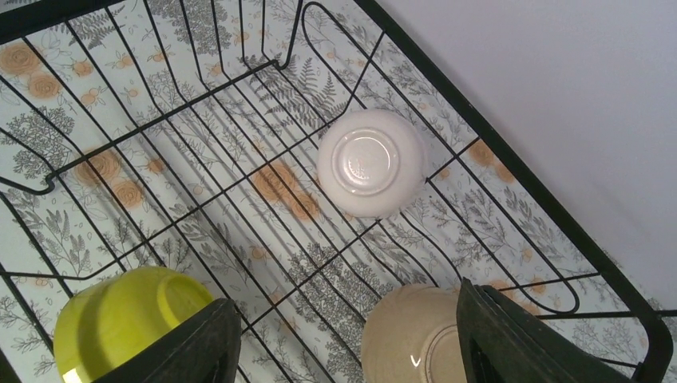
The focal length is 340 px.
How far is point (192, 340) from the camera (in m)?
0.066
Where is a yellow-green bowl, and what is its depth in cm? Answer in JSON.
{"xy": [132, 307], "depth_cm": 20.2}
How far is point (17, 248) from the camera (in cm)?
29.7
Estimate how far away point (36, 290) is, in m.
0.291
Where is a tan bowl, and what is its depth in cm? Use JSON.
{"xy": [409, 335], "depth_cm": 26.2}
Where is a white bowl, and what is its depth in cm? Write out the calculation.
Position in the image: (372, 161)
Edges: (317, 163), (425, 163)
Apparent size = 425 - 317 = 108 px
Actual size ≈ 9.9 cm
Depth = focal length × actual size / apparent size = 340 × 9.9 / 108 = 31.2 cm
